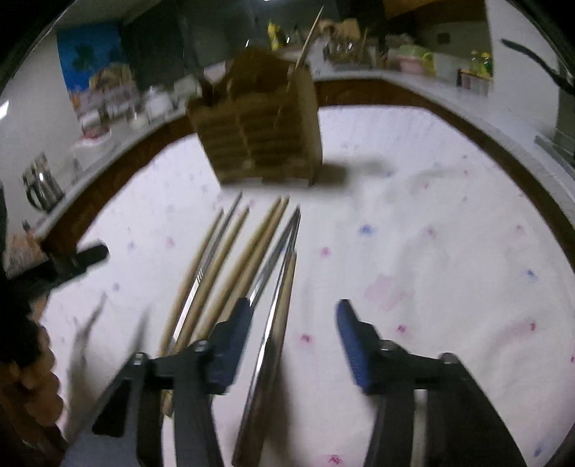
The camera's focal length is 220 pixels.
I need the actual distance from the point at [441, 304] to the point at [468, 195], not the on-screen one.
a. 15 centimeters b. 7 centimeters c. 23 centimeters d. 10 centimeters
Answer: a
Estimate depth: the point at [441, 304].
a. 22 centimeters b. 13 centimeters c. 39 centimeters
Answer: b
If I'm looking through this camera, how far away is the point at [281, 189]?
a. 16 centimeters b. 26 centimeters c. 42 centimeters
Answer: b
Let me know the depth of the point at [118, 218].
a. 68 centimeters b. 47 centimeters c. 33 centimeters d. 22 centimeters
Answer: c
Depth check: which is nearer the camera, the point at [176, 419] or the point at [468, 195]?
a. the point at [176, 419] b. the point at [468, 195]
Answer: a
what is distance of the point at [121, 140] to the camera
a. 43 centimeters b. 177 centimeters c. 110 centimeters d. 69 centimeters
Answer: c
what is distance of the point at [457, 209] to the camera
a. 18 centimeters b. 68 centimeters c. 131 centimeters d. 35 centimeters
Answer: a
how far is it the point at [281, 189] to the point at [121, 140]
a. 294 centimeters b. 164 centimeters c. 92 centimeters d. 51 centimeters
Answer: b
